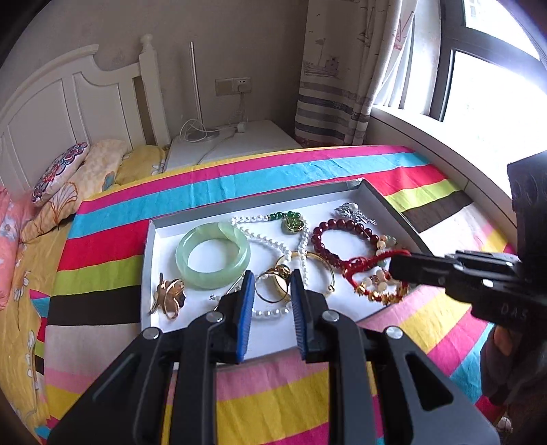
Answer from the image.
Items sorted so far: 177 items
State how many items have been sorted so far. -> So far, 177 items have been sorted.
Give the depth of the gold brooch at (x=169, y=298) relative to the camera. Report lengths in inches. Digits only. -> 6.6
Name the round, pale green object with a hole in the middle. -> A bangle.
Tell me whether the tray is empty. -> No, it isn't.
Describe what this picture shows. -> A black robot gripper reaches over a white tray of jewellery on a brightly striped cloth, with a bed and a window in the background.
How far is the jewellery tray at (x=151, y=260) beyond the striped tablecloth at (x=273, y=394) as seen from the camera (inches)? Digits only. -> 2.6
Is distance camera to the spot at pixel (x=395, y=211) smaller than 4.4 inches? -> no
